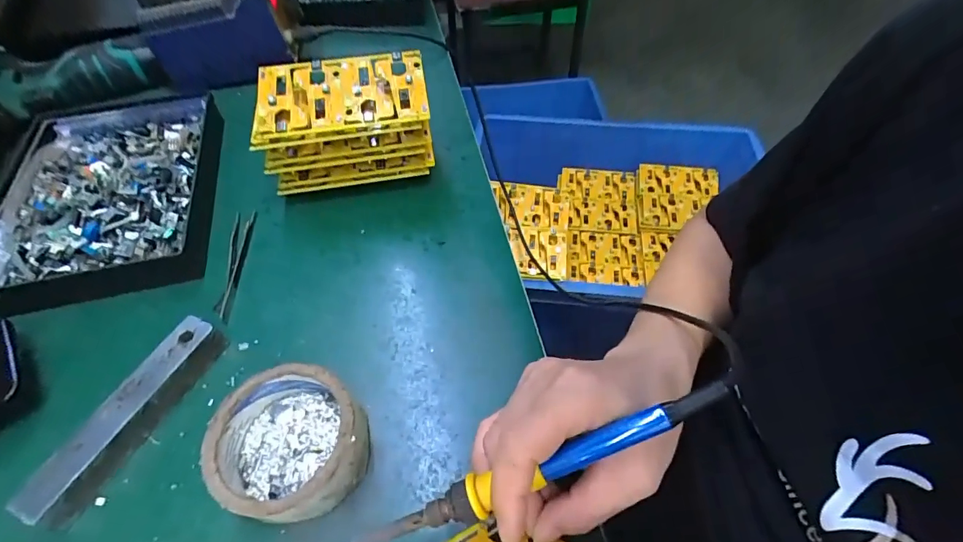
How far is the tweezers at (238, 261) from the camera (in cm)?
38.3
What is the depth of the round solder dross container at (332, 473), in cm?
27.5
